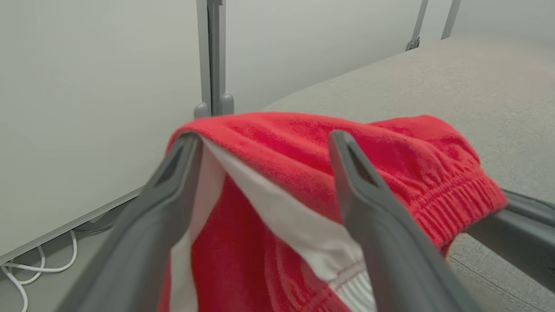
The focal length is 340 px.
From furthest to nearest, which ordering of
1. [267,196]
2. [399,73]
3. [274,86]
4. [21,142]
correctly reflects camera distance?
[274,86]
[399,73]
[21,142]
[267,196]

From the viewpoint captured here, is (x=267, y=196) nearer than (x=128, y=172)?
Yes

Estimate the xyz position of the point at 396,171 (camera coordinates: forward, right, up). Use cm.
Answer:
(14.0, 5.0, -0.6)

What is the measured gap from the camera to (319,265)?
123 millimetres

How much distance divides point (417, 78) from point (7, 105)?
75.5 centimetres

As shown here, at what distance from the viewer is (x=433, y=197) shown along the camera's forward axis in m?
0.133

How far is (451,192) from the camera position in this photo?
13.3cm

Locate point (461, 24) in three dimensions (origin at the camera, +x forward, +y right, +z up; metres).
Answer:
(1.320, 0.764, 0.541)

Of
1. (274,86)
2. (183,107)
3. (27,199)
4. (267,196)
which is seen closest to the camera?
(267,196)

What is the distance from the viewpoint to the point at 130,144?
2.381ft

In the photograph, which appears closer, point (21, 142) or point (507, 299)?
point (507, 299)

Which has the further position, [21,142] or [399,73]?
[399,73]

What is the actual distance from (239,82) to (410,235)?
33.26 inches

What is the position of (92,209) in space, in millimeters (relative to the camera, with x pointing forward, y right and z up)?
(739, -403, -115)

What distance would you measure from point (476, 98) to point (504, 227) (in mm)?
565

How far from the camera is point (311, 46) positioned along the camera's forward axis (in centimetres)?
101.0

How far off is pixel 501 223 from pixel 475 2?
1.438 metres

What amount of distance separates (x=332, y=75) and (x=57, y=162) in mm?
878

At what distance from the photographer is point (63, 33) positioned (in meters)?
0.529

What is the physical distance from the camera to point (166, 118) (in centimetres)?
76.2

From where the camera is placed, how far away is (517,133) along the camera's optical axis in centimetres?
52.4

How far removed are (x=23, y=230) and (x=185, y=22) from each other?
519mm

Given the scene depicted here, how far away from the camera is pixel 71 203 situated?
0.696m
